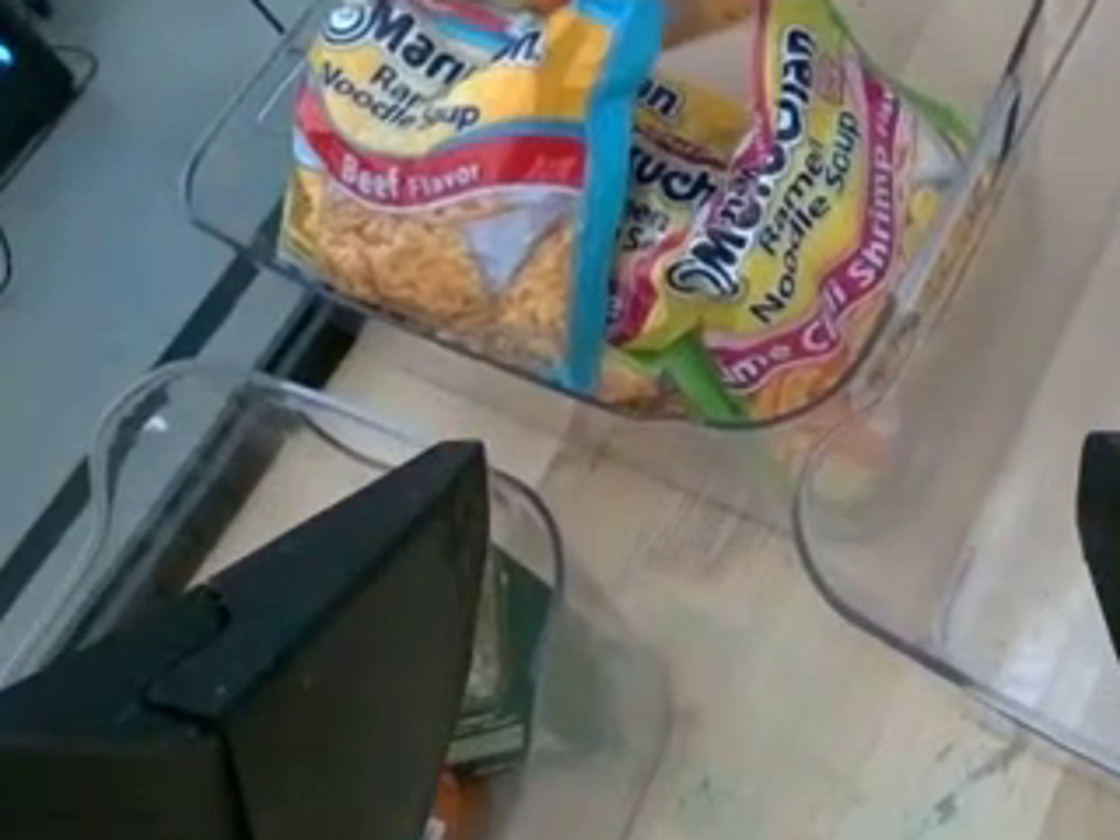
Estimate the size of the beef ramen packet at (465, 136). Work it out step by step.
True size ≈ 9.9 cm
Edge pixels: (431, 330), (487, 13)
Size in pixels = √((487 − 431)² + (330 − 13)²) = 322 px
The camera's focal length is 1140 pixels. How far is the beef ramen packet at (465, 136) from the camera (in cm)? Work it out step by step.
Distance from the camera = focal length × true size / size in pixels = 1140 × 9.9 / 322 = 35.0 cm
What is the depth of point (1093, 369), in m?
0.353
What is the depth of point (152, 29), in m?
2.378
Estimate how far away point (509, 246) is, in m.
0.331
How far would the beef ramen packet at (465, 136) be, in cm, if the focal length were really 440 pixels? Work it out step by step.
Distance from the camera = focal length × true size / size in pixels = 440 × 9.9 / 322 = 13.5 cm
